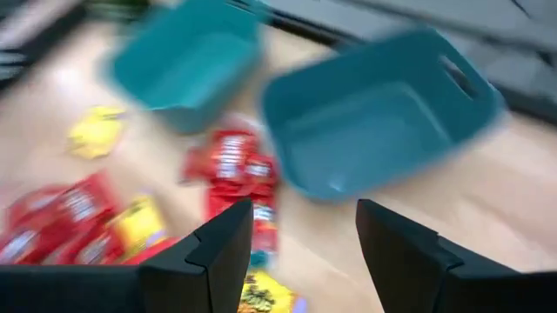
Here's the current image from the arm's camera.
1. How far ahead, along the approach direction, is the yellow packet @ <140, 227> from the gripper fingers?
6.9 in
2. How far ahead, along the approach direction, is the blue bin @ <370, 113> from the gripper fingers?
9.6 in
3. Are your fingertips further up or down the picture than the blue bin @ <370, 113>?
Down
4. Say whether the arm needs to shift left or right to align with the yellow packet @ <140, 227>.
Left
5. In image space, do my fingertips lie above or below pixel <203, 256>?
Above
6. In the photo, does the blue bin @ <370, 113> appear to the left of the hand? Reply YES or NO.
NO
